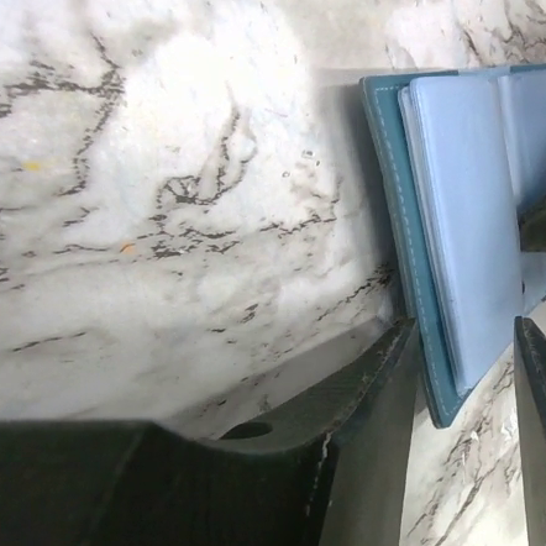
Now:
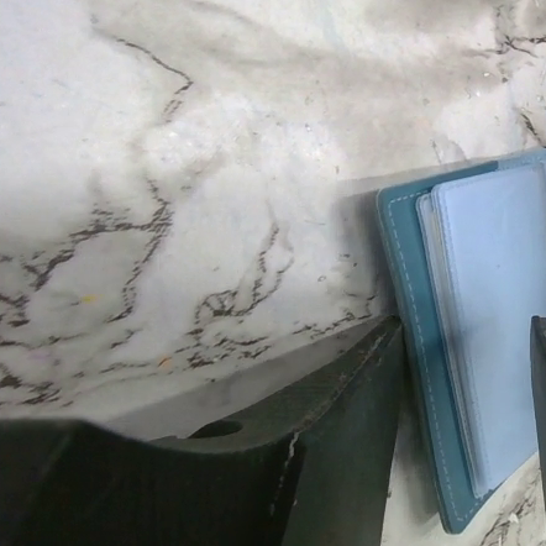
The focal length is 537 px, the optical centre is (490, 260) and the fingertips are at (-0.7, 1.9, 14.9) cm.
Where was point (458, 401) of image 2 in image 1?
[440, 298]
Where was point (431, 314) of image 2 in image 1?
[414, 207]
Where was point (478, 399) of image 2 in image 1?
[456, 297]
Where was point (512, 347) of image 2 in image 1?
[481, 250]
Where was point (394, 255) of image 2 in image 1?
[382, 143]
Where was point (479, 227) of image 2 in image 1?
[450, 128]
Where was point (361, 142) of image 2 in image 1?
[317, 33]
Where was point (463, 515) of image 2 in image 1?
[449, 410]
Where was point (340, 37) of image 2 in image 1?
out of view
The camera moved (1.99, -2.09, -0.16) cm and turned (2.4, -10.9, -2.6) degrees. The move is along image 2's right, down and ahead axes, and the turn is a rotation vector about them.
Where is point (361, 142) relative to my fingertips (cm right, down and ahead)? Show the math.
In image 1: (317, 33)
Lens distortion: small
With the camera's turn undone = (317, 33) rotated by (-2.4, 10.9, 2.6) degrees = (436, 62)
Disparity in y = 62 − 142 = -80 px
Pixels from centre = 62 − 260 = -198 px
Depth = (focal length × move down − pixels from centre × move ahead) / disparity = (537 × (-2.09) − (-198) × (-0.16)) / (-80) = (-1122.33 − 31.68) / (-80) = -1154.01 / (-80) = 14.4 cm
Right of the camera = (x − centre x) × depth / focal length = (361 − 490) × 14.4 / 537 = -3.5 cm
Down from the camera = (y − centre y) × depth / focal length = (142 − 260) × 14.4 / 537 = -3.2 cm
From the fingertips = (right, down, depth) − fingertips = (-3.5, -3.2, 14.4) − (-0.7, 1.9, 14.9) = (-2.8, -5.1, -0.5) cm
Between the fingers? no
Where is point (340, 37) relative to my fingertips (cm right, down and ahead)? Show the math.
In image 1: out of view, so can't triangulate
Depth by eye ≈ 13.8 cm
Right of the camera = (x − centre x) × depth / focal length = (340 − 490) × 13.8 / 537 = -3.9 cm
Down from the camera = (y − centre y) × depth / focal length = (37 − 260) × 13.8 / 537 = -5.7 cm
From the fingertips = (right, down, depth) − fingertips = (-3.9, -5.7, 13.8) − (-0.7, 1.9, 14.9) = (-3.2, -7.6, -1.1) cm
Between the fingers? no
